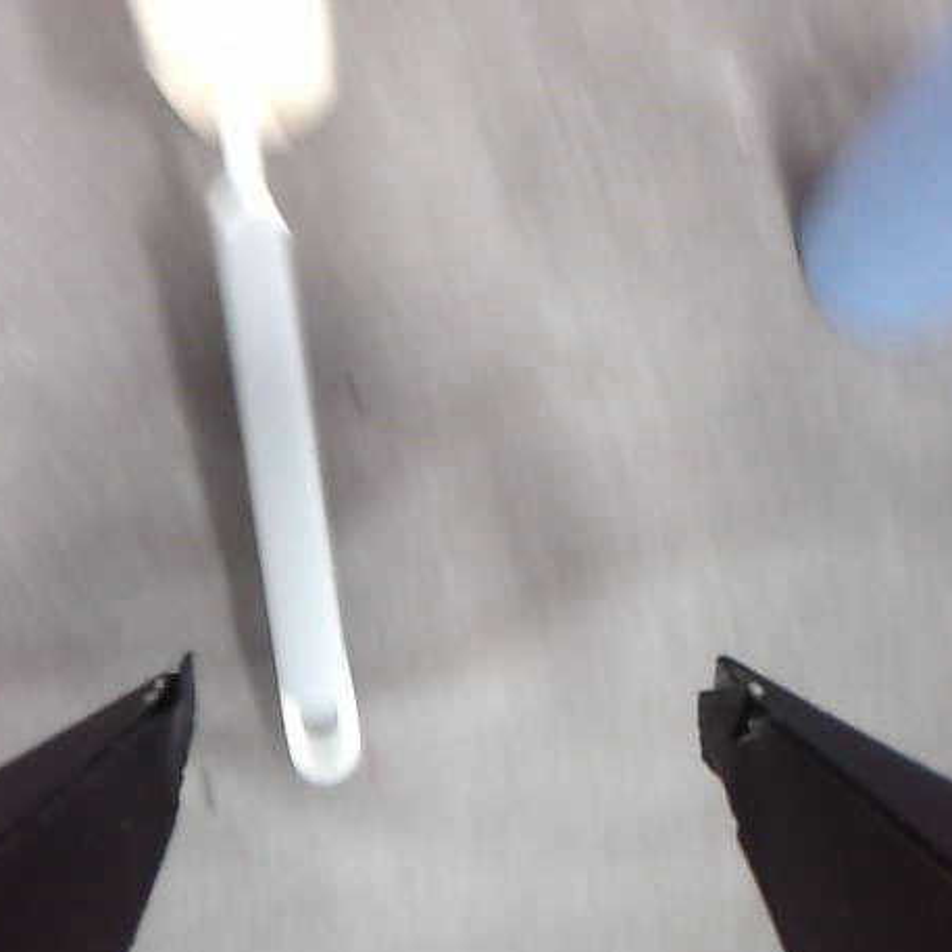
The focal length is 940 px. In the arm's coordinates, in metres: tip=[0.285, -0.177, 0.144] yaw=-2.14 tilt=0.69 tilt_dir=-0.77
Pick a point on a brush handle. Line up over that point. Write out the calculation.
Brush handle: at (255, 259)
Going straight down, the gripper lands at: (376, 749)
Offset right in the image ≈ -0.039 m
Offset up in the image ≈ 0.133 m
Image right, in the arm's axes = (cos(yaw), sin(yaw)) = (cos(-2.14), sin(-2.14)) = (-0.539, -0.842)
Image up, in the arm's axes = (-sin(yaw), cos(yaw)) = (0.842, -0.539)
Move = offset right * image right + offset up * image up = -0.039 * (-0.539, -0.842) + 0.133 * (0.842, -0.539) = (0.133, -0.039) m
Target = tip + move = (0.285, -0.177) + (0.133, -0.039) = (0.418, -0.216) m
Distance to move = sqrt(0.133^2 + (-0.039)^2) = 0.139 m
Lined up before moving (within 0.02 m)? 0.139 >= 0.02, so no
